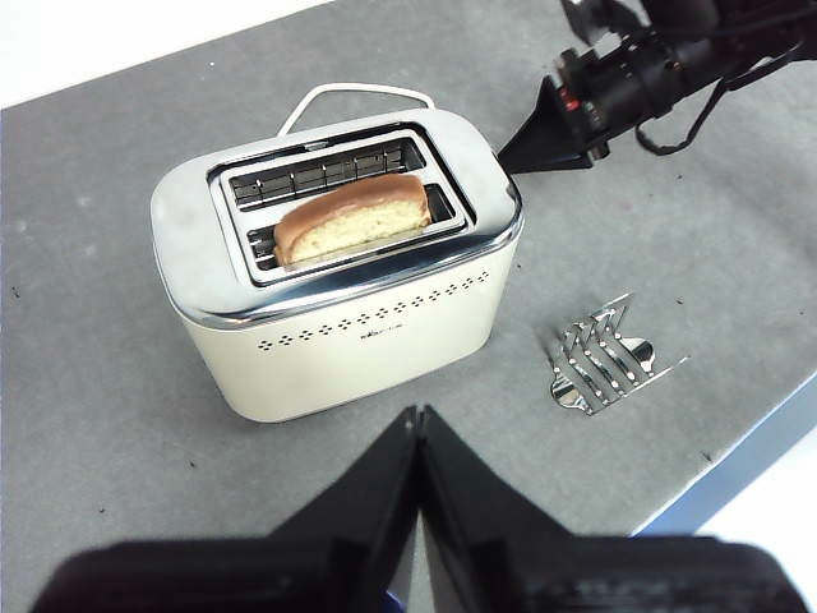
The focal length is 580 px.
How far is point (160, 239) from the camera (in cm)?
37.1
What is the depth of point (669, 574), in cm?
5.2
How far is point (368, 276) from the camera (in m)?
0.364
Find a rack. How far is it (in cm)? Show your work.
Position in the image: (600, 364)
Endpoints: (586, 315), (630, 395)
Apparent span = √((630 - 586)² + (395 - 315)²) = 91 px
True span ≈ 8.8 cm
Distance from the camera = focal length · true span / apparent span = 580 · 8.8 / 91 = 56.1 cm
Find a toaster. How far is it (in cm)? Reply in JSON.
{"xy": [359, 332], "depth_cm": 39.9}
